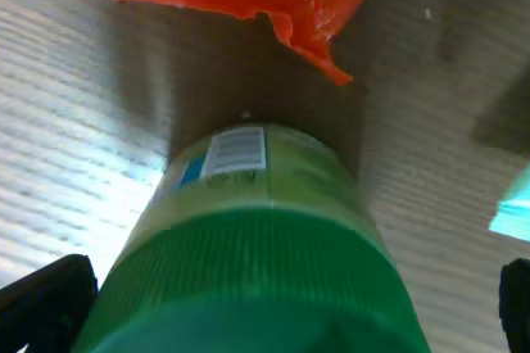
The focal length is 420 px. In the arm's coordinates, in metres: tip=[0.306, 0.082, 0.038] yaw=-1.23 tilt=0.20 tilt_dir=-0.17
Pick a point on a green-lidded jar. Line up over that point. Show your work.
Green-lidded jar: pixel (252, 280)
Spot straight below the gripper: (279, 188)
Gap right in the picture ≈ -0.008 m
Gap up in the picture ≈ 0.021 m (measured parallel to the ground, though from here the point appears below the landing spot)
Picture right, in the arm's axes = (cos(yaw), sin(yaw)) = (cos(-1.23), sin(-1.23)) = (0.334, -0.942)
Picture up, in the arm's axes = (-sin(yaw), cos(yaw)) = (0.942, 0.334)
Move = gap right × picture right + gap up × picture up = -0.008 × (0.334, -0.942) + 0.021 × (0.942, 0.334) = (0.017, 0.015) m
Goal = tip + move = (0.306, 0.082) + (0.017, 0.015) = (0.323, 0.097) m
Length of the move = √(0.017² + 0.015²) = 0.023 m
Lined up to begin with (within 0.02 m)? 0.023 ≥ 0.02, so no
